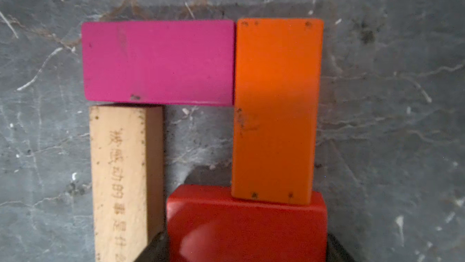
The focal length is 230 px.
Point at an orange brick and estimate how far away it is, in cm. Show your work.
Location: (279, 46)
Endpoints: (234, 106), (316, 112)
Apparent span = √((316 - 234)² + (112 - 106)²) = 82 px
Actual span ≈ 2.8 cm
Depth = focal length · actual span / apparent span = 230 · 2.8 / 82 = 7.9 cm
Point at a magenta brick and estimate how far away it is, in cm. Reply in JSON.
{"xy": [149, 62], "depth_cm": 8.7}
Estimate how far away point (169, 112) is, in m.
0.103
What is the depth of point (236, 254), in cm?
8.7
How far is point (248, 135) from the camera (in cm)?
8.3
